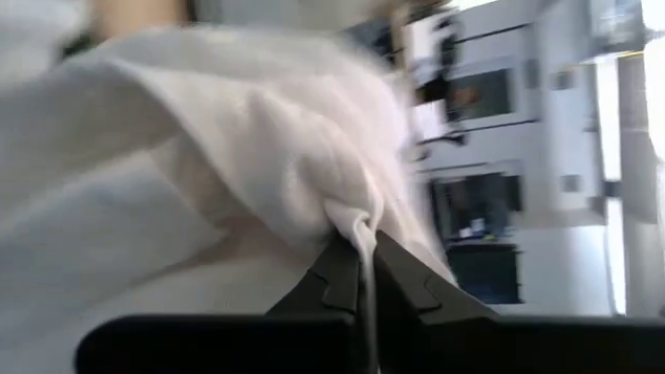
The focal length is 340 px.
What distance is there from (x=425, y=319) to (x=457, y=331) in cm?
1.1

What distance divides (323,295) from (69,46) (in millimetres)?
324

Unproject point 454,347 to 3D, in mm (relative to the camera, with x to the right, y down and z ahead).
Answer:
(17, 23, 48)

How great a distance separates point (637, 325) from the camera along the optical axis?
35 mm

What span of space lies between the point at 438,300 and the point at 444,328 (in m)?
0.01

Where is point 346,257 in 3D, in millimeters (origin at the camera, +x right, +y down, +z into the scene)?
(3, 17, 81)

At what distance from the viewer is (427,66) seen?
127.55 inches

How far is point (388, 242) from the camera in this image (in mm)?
91

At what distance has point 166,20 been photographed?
0.44m

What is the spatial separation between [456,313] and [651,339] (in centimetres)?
2.6

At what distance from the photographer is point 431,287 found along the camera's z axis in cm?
6.7

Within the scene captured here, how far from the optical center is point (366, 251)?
87mm

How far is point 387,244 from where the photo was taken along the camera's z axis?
9.0cm

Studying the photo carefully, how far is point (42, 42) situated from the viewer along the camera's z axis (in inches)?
9.71

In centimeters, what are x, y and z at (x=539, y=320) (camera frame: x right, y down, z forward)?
(2.2, 1.4, 3.5)

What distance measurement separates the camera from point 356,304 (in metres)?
0.06
